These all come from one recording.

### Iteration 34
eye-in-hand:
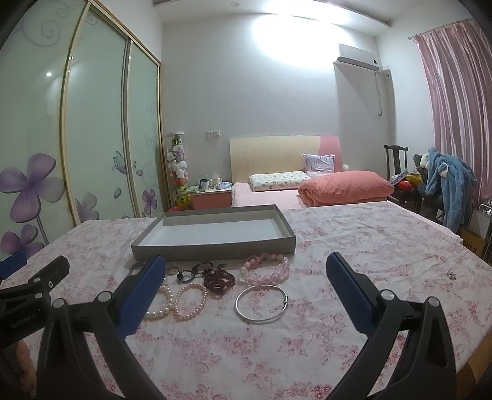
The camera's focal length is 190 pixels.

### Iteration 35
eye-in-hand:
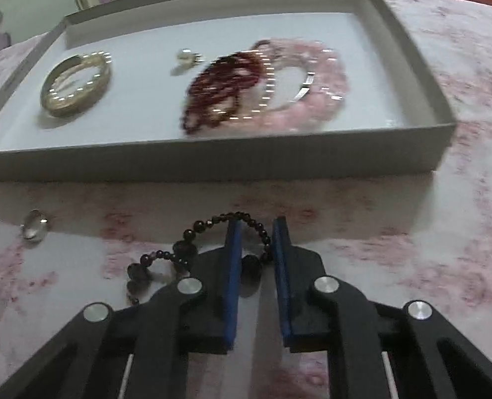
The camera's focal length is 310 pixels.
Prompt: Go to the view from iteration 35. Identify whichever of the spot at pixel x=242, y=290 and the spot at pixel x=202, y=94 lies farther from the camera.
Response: the spot at pixel x=202, y=94

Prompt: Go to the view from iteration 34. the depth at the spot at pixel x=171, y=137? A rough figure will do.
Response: 2.2 m

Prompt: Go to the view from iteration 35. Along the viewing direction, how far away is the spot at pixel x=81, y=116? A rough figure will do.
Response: 0.2 m

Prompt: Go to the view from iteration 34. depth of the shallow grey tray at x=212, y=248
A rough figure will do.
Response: 0.3 m

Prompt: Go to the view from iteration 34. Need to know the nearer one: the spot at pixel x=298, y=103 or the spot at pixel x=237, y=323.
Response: the spot at pixel x=237, y=323

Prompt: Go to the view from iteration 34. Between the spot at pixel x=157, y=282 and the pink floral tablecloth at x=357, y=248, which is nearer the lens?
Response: the spot at pixel x=157, y=282

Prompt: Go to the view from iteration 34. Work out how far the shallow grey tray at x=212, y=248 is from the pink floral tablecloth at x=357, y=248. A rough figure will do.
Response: 0.3 m

